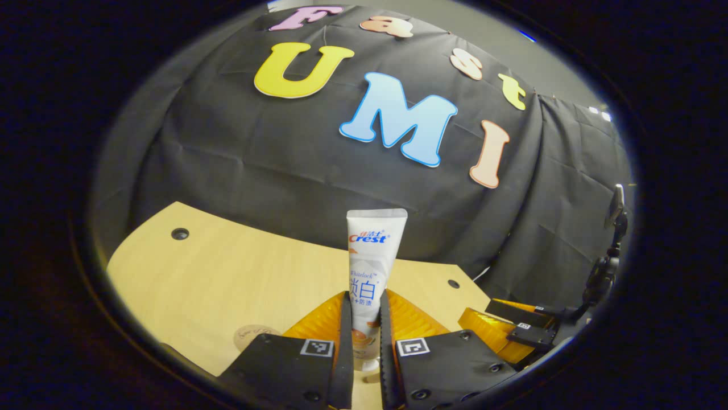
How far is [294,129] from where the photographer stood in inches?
21.39

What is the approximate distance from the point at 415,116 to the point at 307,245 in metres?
0.662

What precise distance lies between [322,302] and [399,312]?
0.325 meters

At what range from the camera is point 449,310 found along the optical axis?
0.431m

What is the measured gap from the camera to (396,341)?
0.066 metres

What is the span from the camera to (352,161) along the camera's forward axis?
627 mm

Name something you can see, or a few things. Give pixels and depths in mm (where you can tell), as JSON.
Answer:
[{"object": "toothpaste", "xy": [372, 267], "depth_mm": 105}, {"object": "round coaster", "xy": [250, 337]}]

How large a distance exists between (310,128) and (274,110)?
0.167 metres

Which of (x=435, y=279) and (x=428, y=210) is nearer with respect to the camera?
(x=435, y=279)

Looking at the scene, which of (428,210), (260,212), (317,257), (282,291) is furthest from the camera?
(428,210)

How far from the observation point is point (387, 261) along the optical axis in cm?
10.5

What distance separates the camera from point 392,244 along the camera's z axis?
0.339 ft

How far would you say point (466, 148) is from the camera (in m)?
0.634

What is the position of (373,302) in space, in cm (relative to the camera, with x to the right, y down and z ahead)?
(0.7, 7.0, 10.7)

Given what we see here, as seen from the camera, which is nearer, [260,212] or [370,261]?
[370,261]

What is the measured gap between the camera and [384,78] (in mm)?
523

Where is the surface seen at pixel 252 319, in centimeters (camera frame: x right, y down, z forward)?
(-21.1, 23.4, 23.5)

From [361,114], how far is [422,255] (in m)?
0.724
